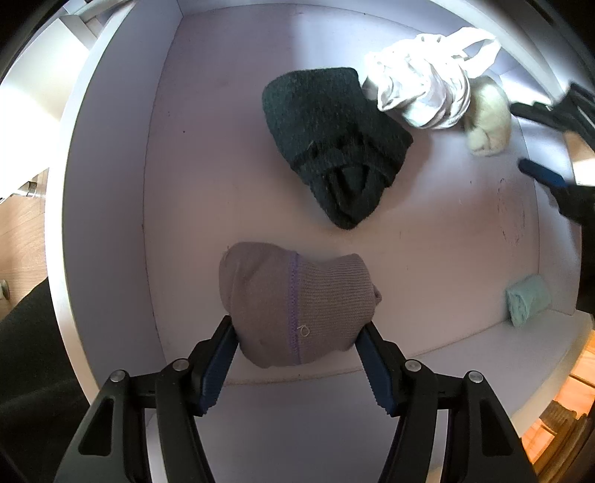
Q1. How much larger is the depth of point (417, 216) than that of point (292, 330)? I need it in metres.
A1. 0.055 m.

Q2. Please report the distance between the lens and point (434, 233). I need it in metres.
A2. 0.149 m.

Q3. Which is farther out, point (267, 331) or point (424, 151)?
A3. Point (424, 151).

